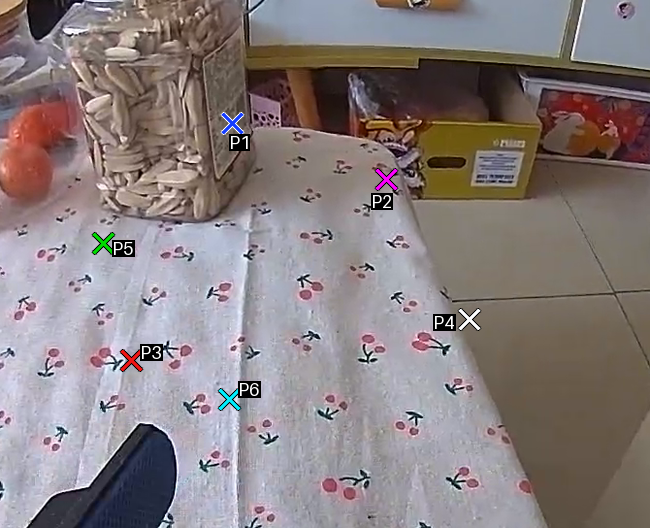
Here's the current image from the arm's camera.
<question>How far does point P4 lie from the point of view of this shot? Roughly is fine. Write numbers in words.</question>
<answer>seventy-two centimetres</answer>
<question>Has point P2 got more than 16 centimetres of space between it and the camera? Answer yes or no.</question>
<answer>yes</answer>
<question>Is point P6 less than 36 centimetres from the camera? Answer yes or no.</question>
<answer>yes</answer>
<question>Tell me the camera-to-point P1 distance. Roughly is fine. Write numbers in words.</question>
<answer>thirty-five centimetres</answer>
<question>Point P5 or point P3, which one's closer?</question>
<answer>point P3</answer>
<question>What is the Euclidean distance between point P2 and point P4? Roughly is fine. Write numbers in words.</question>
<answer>thirty-eight centimetres</answer>
